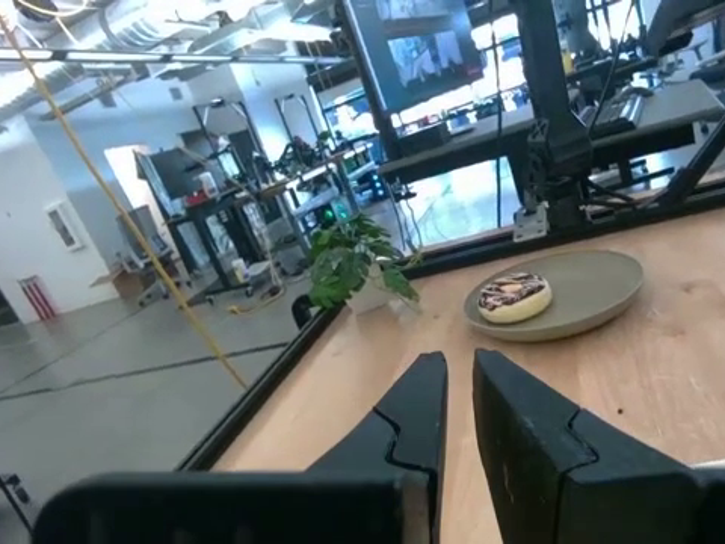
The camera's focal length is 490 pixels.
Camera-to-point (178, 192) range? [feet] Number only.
14.4
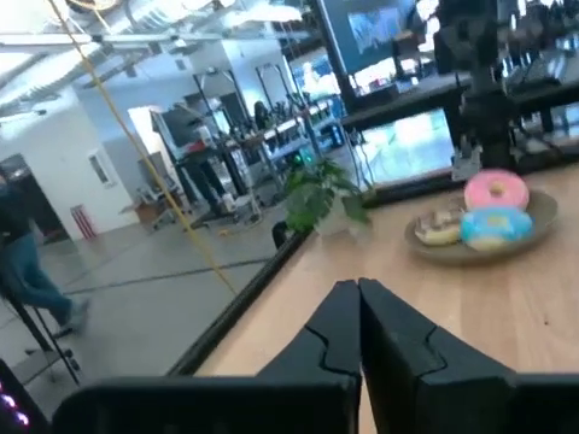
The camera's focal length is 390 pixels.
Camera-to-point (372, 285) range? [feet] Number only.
0.3
